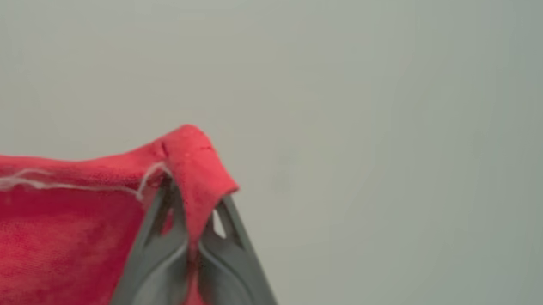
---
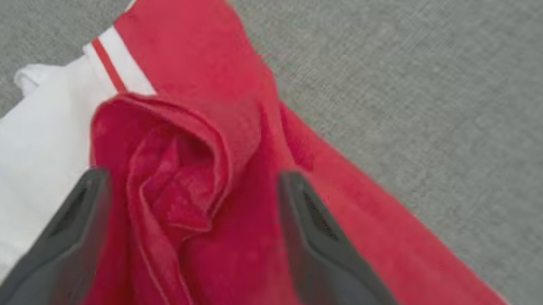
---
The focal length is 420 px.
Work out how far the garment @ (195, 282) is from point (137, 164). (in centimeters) 3.9cm.
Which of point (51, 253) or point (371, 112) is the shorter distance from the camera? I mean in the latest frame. Point (51, 253).
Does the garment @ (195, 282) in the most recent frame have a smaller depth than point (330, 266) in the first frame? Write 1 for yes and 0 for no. 1
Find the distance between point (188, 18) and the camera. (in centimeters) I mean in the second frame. 16.3cm.
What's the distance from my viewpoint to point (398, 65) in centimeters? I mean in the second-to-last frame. 43.0cm.
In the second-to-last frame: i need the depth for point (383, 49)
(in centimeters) 42.8cm.
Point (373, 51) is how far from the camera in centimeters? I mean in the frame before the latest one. 42.8cm.
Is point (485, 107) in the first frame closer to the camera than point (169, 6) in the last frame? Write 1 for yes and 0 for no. 0
